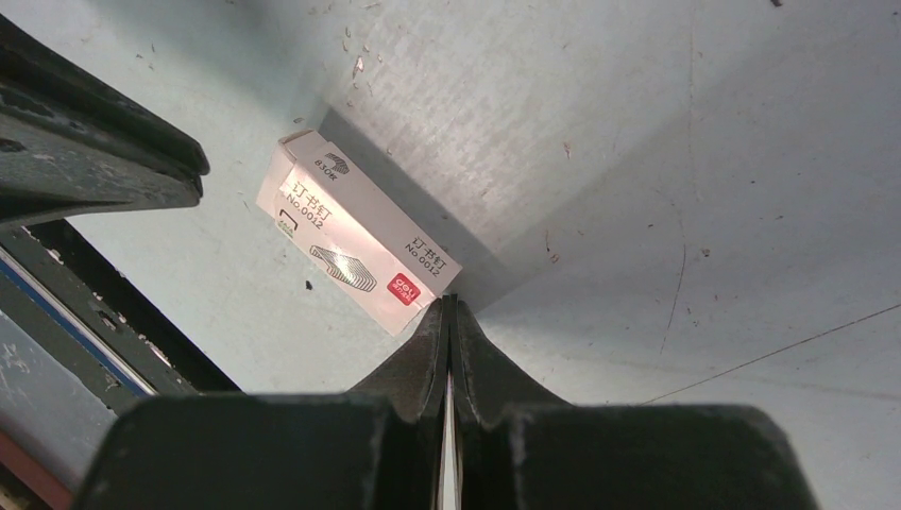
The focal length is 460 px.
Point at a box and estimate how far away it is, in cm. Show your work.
Location: (355, 244)
Opposite edges: (273, 154), (428, 304)
Apparent span = √((428 - 273)² + (304 - 154)²) = 216 px
Physical span ≈ 6.0 cm
Distance from the camera = focal length × physical span / apparent span = 460 × 6.0 / 216 = 12.8 cm
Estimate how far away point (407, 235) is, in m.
0.132
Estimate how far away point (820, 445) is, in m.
0.123
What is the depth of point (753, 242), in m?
0.105
